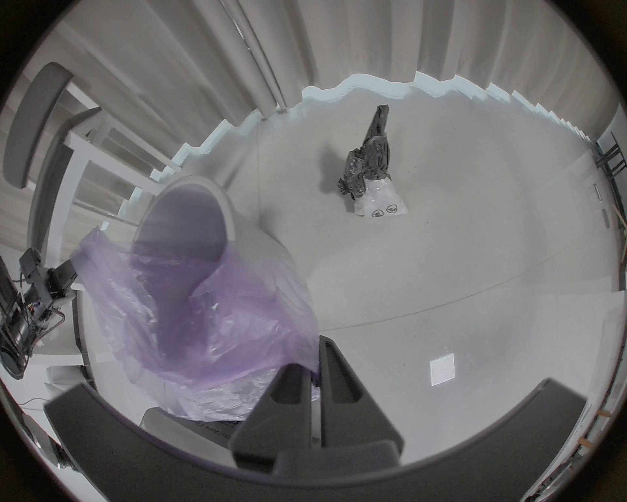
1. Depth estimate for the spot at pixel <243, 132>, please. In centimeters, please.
51.7 centimeters
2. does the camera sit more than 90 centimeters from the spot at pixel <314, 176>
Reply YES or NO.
NO
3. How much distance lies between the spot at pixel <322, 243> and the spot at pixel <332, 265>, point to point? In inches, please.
2.1 inches
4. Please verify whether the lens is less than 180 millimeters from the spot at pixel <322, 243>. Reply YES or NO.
NO
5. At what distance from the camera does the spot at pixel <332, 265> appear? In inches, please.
13.8 inches
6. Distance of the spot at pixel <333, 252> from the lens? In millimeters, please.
357 millimeters
